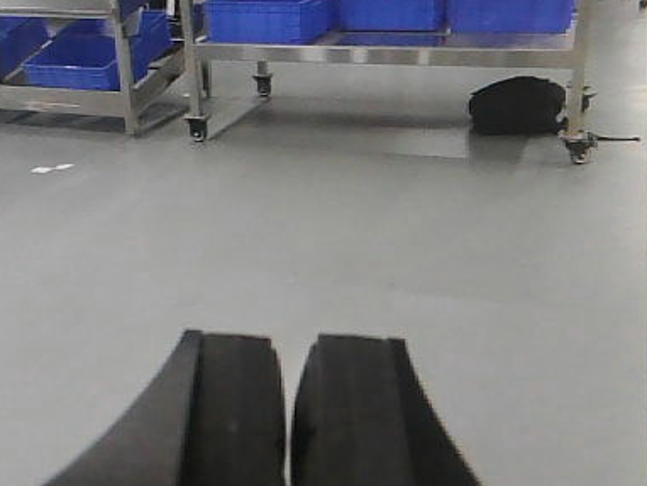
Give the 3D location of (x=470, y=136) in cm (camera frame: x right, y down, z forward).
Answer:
(53.3, -39.1, 309.0)

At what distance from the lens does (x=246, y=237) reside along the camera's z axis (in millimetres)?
2331

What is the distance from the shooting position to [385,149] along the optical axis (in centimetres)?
297.6

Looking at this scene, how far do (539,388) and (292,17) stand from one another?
174.5 centimetres

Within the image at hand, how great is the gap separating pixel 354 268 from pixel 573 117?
1.099 m

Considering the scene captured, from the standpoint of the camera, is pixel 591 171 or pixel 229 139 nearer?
pixel 591 171

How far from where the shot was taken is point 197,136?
314.6 centimetres

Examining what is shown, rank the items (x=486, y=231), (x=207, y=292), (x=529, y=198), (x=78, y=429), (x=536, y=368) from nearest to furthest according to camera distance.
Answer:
(x=78, y=429) → (x=536, y=368) → (x=207, y=292) → (x=486, y=231) → (x=529, y=198)

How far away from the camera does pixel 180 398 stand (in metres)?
0.094

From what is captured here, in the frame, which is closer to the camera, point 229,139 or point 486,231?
point 486,231

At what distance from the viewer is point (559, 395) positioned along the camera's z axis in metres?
1.657

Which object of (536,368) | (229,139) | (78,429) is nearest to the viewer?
(78,429)

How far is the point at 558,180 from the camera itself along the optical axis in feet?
8.817

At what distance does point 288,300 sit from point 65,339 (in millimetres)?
521

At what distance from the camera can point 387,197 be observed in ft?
8.444

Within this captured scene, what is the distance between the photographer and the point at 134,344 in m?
1.824

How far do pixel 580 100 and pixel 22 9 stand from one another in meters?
2.069

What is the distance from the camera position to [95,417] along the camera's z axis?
1.589 m

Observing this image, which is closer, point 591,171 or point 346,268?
point 346,268

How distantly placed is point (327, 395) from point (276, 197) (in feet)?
8.234

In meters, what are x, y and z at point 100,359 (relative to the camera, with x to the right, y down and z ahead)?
(-0.474, 0.250, 1.774)

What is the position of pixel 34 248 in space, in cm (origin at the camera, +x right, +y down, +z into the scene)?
(-80.5, 1.5, 230.0)

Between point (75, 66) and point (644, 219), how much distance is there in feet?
6.875
